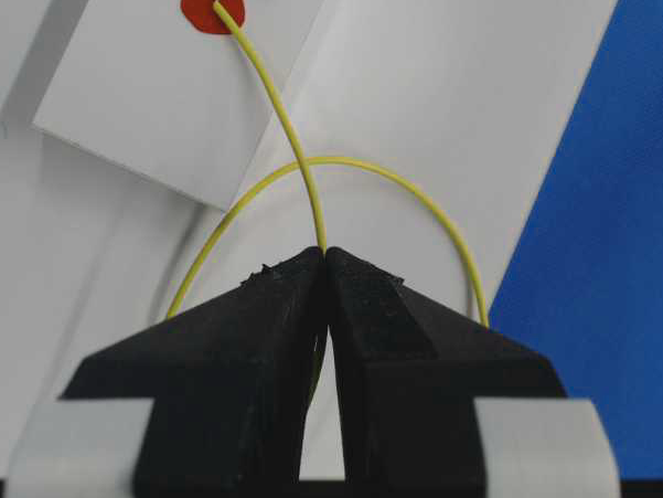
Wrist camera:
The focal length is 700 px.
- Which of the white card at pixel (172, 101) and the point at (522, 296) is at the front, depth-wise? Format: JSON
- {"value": "white card at pixel (172, 101)"}
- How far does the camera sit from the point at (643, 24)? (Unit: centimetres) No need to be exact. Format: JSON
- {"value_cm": 24}
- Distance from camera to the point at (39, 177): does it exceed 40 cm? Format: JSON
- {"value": false}
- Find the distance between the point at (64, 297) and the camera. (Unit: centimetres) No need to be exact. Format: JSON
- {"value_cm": 19}
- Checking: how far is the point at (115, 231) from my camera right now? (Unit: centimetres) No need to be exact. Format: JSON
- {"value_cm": 19}
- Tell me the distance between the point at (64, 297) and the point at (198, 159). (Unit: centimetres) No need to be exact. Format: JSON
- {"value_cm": 5}
